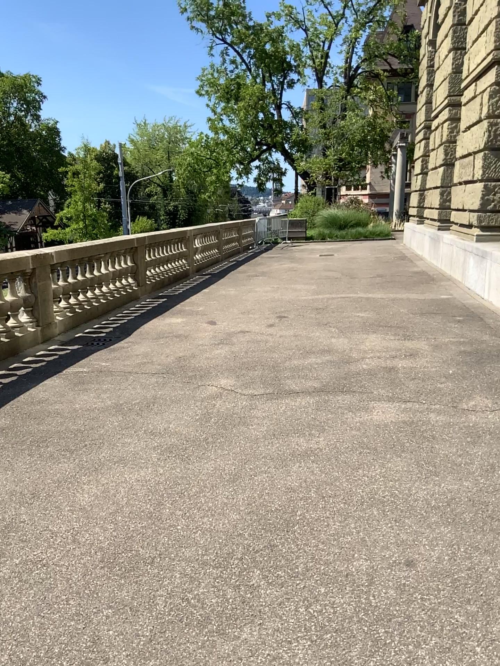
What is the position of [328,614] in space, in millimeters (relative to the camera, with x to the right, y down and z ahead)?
(290, 1056, 2027)

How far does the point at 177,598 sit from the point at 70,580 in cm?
47

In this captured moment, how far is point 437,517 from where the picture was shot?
2.65 metres

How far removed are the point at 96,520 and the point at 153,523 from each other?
11.4 inches

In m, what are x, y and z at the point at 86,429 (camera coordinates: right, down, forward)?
(-1.14, 0.72, 3.86)

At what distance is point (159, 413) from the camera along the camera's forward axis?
4.07 meters

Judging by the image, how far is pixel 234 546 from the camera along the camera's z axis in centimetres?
244

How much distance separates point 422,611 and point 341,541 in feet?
1.62

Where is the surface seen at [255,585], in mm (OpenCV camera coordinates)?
(25, 1027, 2189)

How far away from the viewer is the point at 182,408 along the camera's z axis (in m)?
4.15

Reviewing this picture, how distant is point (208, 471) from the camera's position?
3135 millimetres

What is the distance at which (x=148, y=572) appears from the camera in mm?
2295

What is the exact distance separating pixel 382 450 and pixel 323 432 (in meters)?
0.43

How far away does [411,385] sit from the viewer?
177 inches

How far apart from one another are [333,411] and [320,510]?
1.34 metres

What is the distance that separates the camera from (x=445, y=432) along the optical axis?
363cm

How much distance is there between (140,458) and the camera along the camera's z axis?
335 cm
